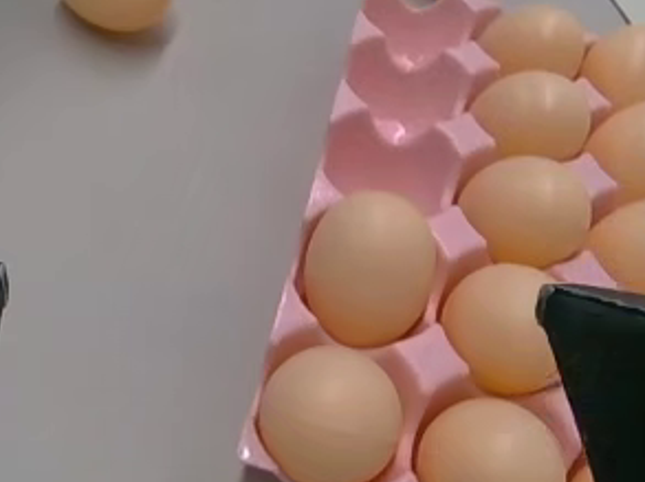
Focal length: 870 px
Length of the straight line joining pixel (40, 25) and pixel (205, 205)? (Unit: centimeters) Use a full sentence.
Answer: The distance from pixel (40, 25) to pixel (205, 205) is 11.0 centimeters.
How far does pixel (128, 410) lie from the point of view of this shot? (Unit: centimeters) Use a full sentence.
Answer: From the look of it, pixel (128, 410) is 25.5 centimeters from the camera.
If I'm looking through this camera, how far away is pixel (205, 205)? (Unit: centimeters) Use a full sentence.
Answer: Looking through the camera, pixel (205, 205) is about 31.0 centimeters away.
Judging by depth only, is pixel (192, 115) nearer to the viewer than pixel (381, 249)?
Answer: no
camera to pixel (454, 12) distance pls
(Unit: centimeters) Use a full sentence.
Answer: The depth at pixel (454, 12) is 37.1 centimeters.
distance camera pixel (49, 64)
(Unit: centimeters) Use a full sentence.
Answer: The image puts pixel (49, 64) at a depth of 33.1 centimeters.
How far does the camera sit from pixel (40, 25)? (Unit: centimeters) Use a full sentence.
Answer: The image puts pixel (40, 25) at a depth of 34.4 centimeters.
